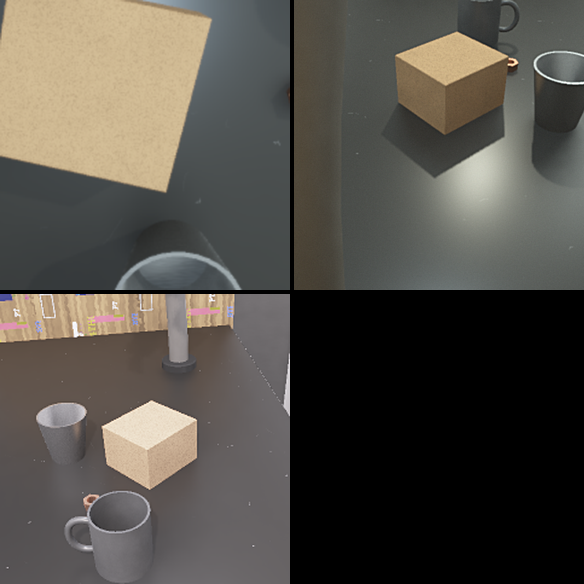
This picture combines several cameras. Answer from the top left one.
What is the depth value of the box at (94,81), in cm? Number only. 38
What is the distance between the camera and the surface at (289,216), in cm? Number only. 49
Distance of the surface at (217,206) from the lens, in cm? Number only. 49
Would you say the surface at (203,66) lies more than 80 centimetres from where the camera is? no
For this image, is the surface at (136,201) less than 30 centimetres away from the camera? no
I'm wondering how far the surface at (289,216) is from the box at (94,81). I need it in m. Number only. 0.21
